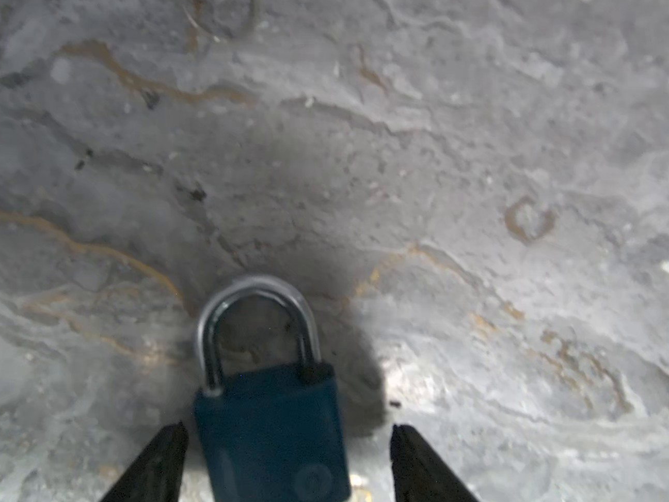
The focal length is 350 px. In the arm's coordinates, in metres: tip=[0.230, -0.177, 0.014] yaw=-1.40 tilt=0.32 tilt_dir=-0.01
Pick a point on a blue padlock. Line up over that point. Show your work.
Blue padlock: at (268, 445)
Going straight down, the gripper lands at: (286, 452)
Offset right in the image: about -0.005 m
Offset up in the image: about 0.006 m
Image right, in the arm's axes = (cos(yaw), sin(yaw)) = (cos(-1.40), sin(-1.40)) = (0.170, -0.985)
Image up, in the arm's axes = (-sin(yaw), cos(yaw)) = (0.985, 0.170)
Move = offset right * image right + offset up * image up = -0.005 * (0.170, -0.985) + 0.006 * (0.985, 0.170) = (0.005, 0.006) m
New position = tip + move = (0.230, -0.177) + (0.005, 0.006) = (0.235, -0.171) m
Distance to move = sqrt(0.005^2 + 0.006^2) = 0.008 m
Lined up already (within 0.02 m)? 0.008 < 0.02, so yes
